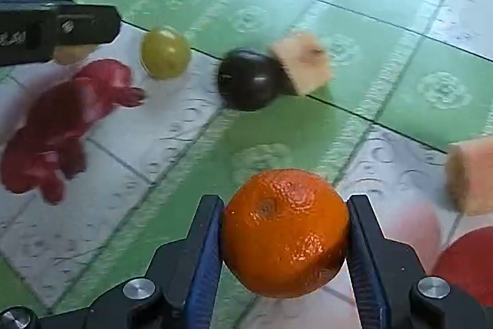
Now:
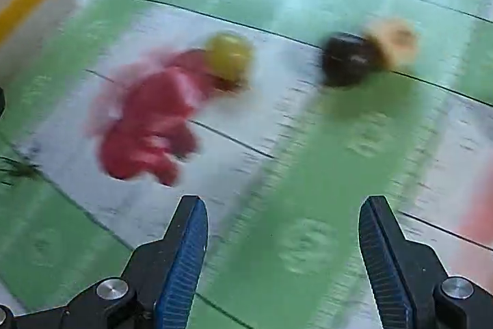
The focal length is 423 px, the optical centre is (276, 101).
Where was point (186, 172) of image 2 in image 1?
[69, 191]
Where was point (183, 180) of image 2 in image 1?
[64, 200]
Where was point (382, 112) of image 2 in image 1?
[281, 142]
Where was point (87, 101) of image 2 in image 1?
[0, 107]
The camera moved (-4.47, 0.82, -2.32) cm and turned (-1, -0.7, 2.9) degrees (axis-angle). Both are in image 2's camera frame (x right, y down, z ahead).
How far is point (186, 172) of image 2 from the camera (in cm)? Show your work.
Same point in image 1: (69, 191)
Lens distortion: too large to triangulate
Estimated depth ≈ 19.2 cm
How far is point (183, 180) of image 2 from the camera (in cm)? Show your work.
Same point in image 1: (64, 200)
Lens distortion: too large to triangulate
Estimated depth ≈ 18.9 cm
